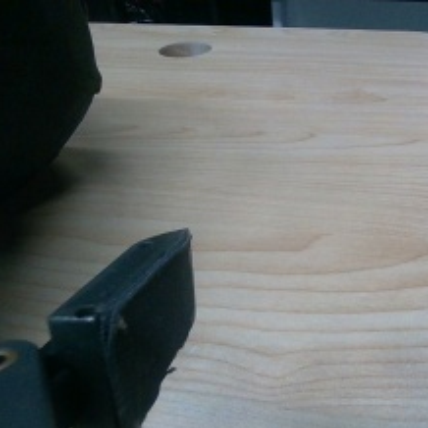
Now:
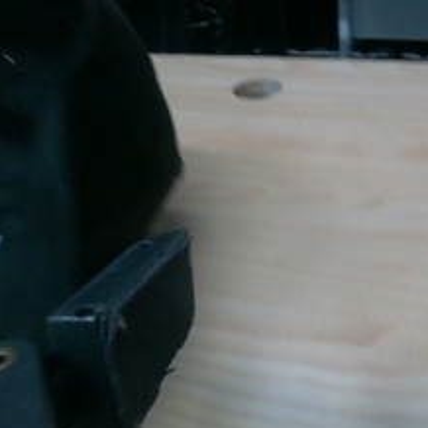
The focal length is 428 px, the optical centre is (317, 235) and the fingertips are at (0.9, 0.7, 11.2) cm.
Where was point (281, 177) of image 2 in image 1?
[210, 118]
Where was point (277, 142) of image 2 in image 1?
[206, 91]
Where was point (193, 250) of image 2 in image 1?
[113, 181]
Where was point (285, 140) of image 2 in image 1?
[214, 89]
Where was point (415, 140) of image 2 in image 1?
[346, 87]
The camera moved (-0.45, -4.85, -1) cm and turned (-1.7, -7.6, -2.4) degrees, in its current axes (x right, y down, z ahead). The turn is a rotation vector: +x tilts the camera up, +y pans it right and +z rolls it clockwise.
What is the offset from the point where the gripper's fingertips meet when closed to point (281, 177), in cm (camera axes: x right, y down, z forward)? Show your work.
Match in image 1: (210, 118)
Lens distortion: small
Corrected for the turn = (210, 118) rotated by (1.7, 7.6, 2.4) degrees = (273, 104)
Parallax in y = 104 - 177 = -73 px
Pixels from centre = 104 - 235 = -131 px
Depth = (focal length * move down - pixels from centre * move ahead) / parallax = (428 * (-4.85) - (-131) * (-1)) / (-73) = (-2075.8 - 131) / (-73) = -2206.8 / (-73) = 30.2 cm
Right of the camera = (x - centre x) * depth / focal length = (281 - 317) * 30.2 / 428 = -2.5 cm
Down from the camera = (y - centre y) * depth / focal length = (177 - 235) * 30.2 / 428 = -4.1 cm
From the fingertips = (right, down, depth) - fingertips = (-2.5, -4.1, 30.2) - (0.9, 0.7, 11.2) = (-3.4, -4.8, 19.0) cm
Would the fingertips close on that exact spot? no
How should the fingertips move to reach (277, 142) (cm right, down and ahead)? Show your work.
Match in image 1: (206, 91)
Lens distortion: small
Corrected for the turn = (206, 91) rotated by (1.7, 7.6, 2.4) degrees = (270, 77)
Parallax in y = 77 - 142 = -65 px
Pixels from centre = 77 - 235 = -158 px
Depth = (focal length * move down - pixels from centre * move ahead) / parallax = (428 * (-4.85) - (-158) * (-1)) / (-65) = (-2075.8 - 158) / (-65) = -2233.8 / (-65) = 34.4 cm
Right of the camera = (x - centre x) * depth / focal length = (277 - 317) * 34.4 / 428 = -3.2 cm
Down from the camera = (y - centre y) * depth / focal length = (142 - 235) * 34.4 / 428 = -7.5 cm
From the fingertips = (right, down, depth) - fingertips = (-3.2, -7.5, 34.4) - (0.9, 0.7, 11.2) = (-4.1, -8.2, 23.2) cm
Would the fingertips close on that exact spot? no
